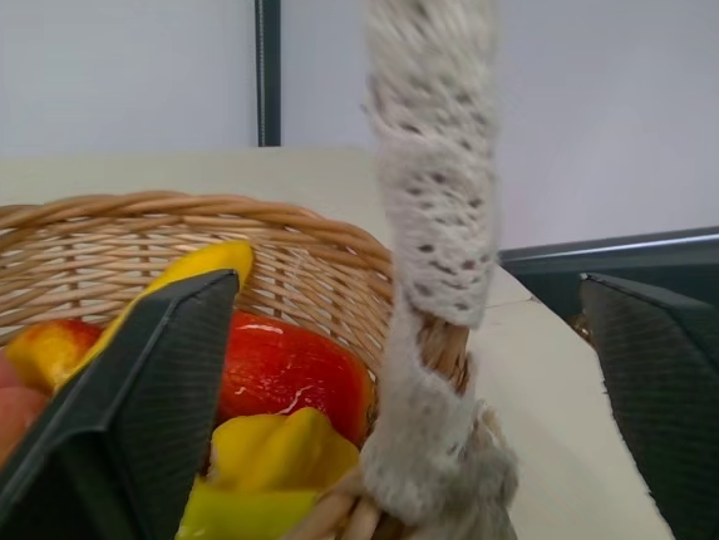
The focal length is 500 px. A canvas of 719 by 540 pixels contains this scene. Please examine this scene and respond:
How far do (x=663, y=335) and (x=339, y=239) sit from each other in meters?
0.161

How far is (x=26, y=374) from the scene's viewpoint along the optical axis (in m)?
0.191

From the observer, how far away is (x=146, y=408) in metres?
0.063

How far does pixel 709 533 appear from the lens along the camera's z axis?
6.6 centimetres

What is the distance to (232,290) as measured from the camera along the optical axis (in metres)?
0.098

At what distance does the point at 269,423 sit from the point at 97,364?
11.9 cm

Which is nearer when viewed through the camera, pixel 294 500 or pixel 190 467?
pixel 190 467

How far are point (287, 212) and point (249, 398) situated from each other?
0.287 feet

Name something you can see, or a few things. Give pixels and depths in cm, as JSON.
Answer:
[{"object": "red mango", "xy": [294, 367], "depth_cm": 20.2}]

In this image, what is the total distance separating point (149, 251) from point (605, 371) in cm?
20.4

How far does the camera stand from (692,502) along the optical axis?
69 mm

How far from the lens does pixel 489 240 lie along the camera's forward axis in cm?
8.7

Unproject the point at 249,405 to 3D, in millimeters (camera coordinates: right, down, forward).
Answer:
(-42, 52, 192)

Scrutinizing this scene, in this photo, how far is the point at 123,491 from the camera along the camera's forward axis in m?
0.061

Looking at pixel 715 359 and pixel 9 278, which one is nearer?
pixel 715 359

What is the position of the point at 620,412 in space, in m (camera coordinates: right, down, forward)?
(0.046, 0.025, 0.088)

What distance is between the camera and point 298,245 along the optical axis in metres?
0.235

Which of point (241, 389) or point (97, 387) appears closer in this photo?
point (97, 387)
